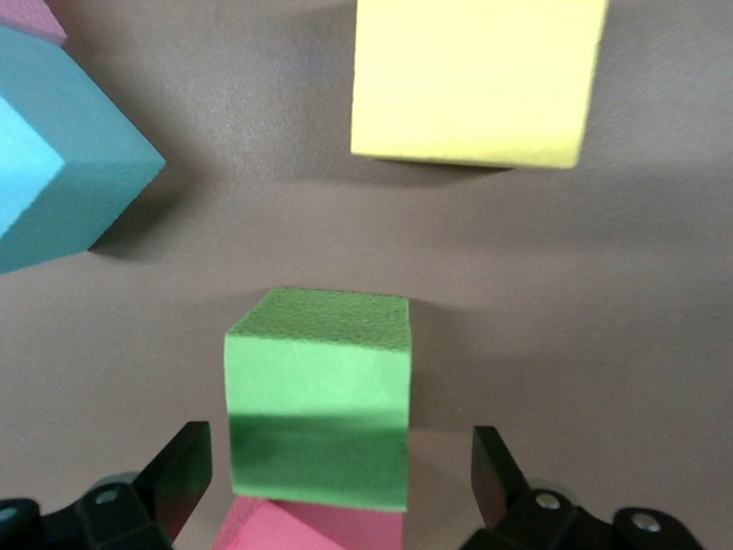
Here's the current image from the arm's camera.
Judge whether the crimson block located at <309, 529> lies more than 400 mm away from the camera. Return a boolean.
false
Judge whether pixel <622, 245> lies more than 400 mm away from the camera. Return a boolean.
false
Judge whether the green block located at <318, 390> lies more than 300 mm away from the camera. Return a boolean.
false
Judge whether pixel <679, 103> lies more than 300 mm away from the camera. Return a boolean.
false
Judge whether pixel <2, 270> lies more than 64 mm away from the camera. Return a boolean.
true
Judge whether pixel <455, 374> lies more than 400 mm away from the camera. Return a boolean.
false
